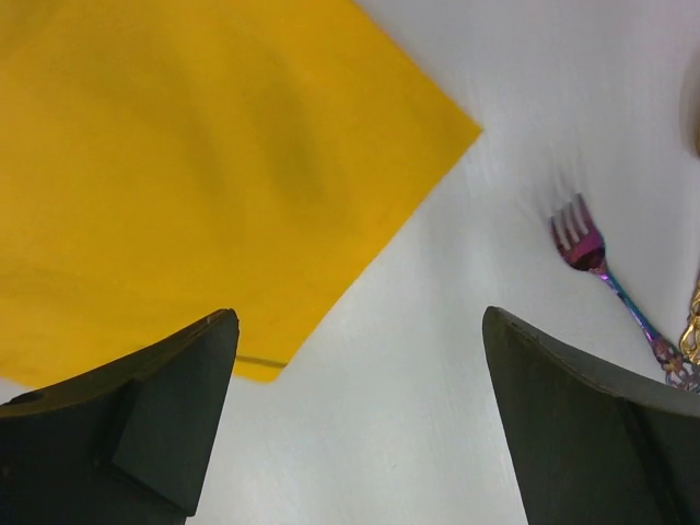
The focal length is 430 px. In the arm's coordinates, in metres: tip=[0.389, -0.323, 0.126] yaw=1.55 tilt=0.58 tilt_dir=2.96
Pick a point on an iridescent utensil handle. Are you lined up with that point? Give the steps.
Iridescent utensil handle: at (681, 374)
Where the gripper would land: (341, 242)
Offset right in the picture: about 0.245 m
Offset up in the picture: about -0.108 m
Picture right, in the arm's axes = (cos(yaw), sin(yaw)) = (cos(1.55), sin(1.55)) = (0.021, 1.000)
Picture up, in the arm's axes = (-sin(yaw), cos(yaw)) = (-1.000, 0.021)
Move = offset right * picture right + offset up * picture up = 0.245 * (0.021, 1.000) + (-0.108) * (-1.000, 0.021) = (0.113, 0.243) m
Target = tip + move = (0.389, -0.323) + (0.113, 0.243) = (0.502, -0.080) m
Length of the move = sqrt(0.113^2 + 0.243^2) = 0.268 m
Lined up (within 0.02 m)? 0.268 >= 0.02, so no
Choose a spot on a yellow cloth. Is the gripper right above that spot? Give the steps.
Yellow cloth: at (208, 155)
Where the gripper would land: (341, 242)
Offset right in the picture: about -0.070 m
Offset up in the picture: about 0.051 m
Picture right, in the arm's axes = (cos(yaw), sin(yaw)) = (cos(1.55), sin(1.55)) = (0.021, 1.000)
Picture up, in the arm's axes = (-sin(yaw), cos(yaw)) = (-1.000, 0.021)
Move = offset right * picture right + offset up * picture up = -0.070 * (0.021, 1.000) + 0.051 * (-1.000, 0.021) = (-0.052, -0.069) m
Target = tip + move = (0.389, -0.323) + (-0.052, -0.069) = (0.337, -0.392) m
Length of the move = sqrt((-0.052)^2 + (-0.069)^2) = 0.086 m
Lined up (within 0.02 m)? 0.086 >= 0.02, so no
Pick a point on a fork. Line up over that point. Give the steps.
Fork: at (580, 241)
Where the gripper would land: (341, 242)
Offset right in the picture: about 0.147 m
Offset up in the picture: about -0.004 m
Picture right, in the arm's axes = (cos(yaw), sin(yaw)) = (cos(1.55), sin(1.55)) = (0.021, 1.000)
Picture up, in the arm's axes = (-sin(yaw), cos(yaw)) = (-1.000, 0.021)
Move = offset right * picture right + offset up * picture up = 0.147 * (0.021, 1.000) + (-0.004) * (-1.000, 0.021) = (0.007, 0.147) m
Target = tip + move = (0.389, -0.323) + (0.007, 0.147) = (0.396, -0.176) m
Length of the move = sqrt(0.007^2 + 0.147^2) = 0.147 m
Lined up before the move (within 0.02 m)? 0.147 >= 0.02, so no
